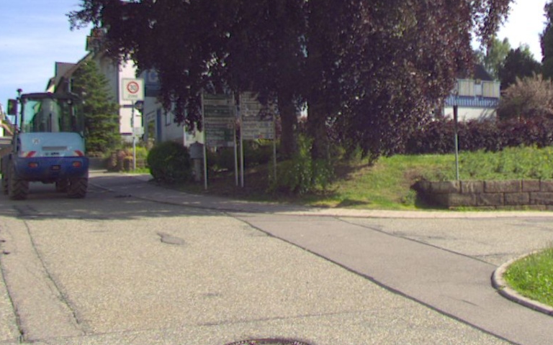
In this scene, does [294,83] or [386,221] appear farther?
[294,83]

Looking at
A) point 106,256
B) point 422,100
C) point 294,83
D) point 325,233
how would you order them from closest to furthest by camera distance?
point 106,256
point 325,233
point 422,100
point 294,83

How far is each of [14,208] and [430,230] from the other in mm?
8718

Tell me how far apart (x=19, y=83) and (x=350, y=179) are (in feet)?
29.5

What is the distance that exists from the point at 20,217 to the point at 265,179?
809cm

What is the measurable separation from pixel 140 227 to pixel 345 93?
7497 mm

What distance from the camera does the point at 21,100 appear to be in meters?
19.6

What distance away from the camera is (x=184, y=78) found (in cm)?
2220

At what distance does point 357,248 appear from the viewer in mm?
10277

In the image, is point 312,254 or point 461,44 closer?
point 312,254

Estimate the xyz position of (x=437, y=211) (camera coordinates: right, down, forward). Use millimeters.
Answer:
(3790, 905, 16584)

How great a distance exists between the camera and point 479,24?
2142 cm

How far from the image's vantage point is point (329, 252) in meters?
9.92

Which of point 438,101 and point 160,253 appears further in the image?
point 438,101

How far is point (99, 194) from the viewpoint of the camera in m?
19.5

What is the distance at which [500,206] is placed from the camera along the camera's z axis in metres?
18.3

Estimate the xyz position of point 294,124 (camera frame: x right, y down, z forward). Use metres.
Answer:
(0.65, -1.53, 23.45)

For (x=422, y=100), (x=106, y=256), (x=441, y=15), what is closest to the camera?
(x=106, y=256)

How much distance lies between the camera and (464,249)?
32.9ft

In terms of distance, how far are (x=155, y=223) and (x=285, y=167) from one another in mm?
6881

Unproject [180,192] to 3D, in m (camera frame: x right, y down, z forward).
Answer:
(-2.47, 0.51, 19.34)

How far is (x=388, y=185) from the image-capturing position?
19.8m

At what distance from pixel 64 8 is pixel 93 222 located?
11.5 meters
